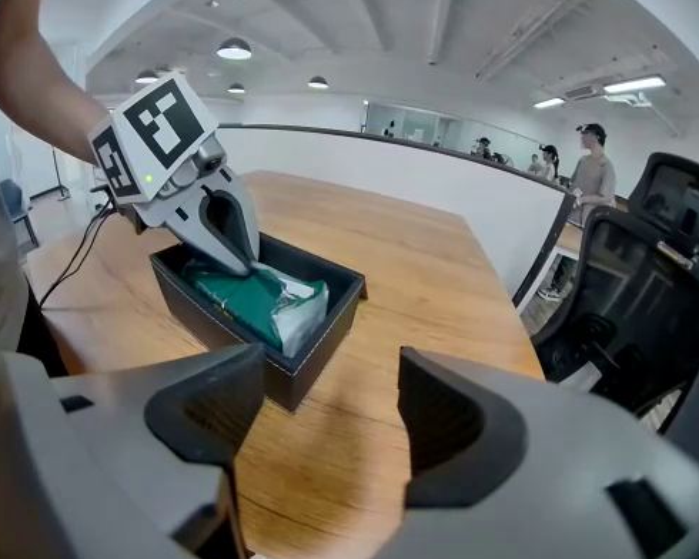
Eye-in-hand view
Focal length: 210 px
Compute the depth of the surface at (377, 90) in camera coordinates.
A: 2.12 metres B: 4.22 metres
B
I'm checking: the surface at (237, 106) further than 8.6 metres from the camera?
A: Yes B: No
B
Tell me the distance from the viewpoint to the surface at (468, 80).
A: 1.66 metres B: 3.55 metres C: 16.36 metres D: 7.63 metres
B
How far are the surface at (472, 263) and the surface at (377, 90) from each other?
A: 13.62 metres B: 4.03 metres C: 9.07 metres D: 6.04 metres
D
